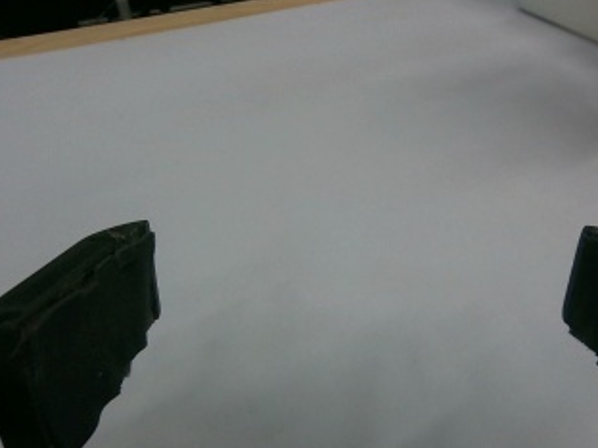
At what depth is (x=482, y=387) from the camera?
15.5cm

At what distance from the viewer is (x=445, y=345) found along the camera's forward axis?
167 mm

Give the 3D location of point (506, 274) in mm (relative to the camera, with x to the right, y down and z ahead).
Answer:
(99, 24, 192)

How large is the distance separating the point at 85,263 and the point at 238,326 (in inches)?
4.33

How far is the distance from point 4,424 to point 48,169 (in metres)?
0.221

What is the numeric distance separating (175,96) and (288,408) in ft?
0.772

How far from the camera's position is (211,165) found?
0.248 meters

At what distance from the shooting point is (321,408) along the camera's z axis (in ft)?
0.495

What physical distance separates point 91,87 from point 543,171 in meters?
0.316

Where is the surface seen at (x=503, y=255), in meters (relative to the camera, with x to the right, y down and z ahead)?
(0.101, 0.016, 0.200)

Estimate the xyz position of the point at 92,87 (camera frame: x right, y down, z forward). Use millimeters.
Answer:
(-151, -100, 312)

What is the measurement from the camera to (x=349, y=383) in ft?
0.515

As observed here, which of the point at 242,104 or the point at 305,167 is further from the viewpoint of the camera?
the point at 242,104

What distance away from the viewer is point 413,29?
0.392 m

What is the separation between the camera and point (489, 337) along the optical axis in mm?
170

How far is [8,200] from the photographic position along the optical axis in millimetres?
228

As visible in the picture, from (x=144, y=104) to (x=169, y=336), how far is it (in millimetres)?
186

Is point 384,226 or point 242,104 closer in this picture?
point 384,226

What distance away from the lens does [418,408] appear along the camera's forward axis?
15.0 cm

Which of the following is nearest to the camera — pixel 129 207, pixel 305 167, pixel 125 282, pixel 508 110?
pixel 125 282

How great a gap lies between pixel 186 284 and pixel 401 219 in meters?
0.112

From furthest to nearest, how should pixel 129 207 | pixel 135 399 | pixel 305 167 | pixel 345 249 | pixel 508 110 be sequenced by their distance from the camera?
pixel 508 110 > pixel 305 167 > pixel 129 207 > pixel 345 249 > pixel 135 399

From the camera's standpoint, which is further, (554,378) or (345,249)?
(345,249)
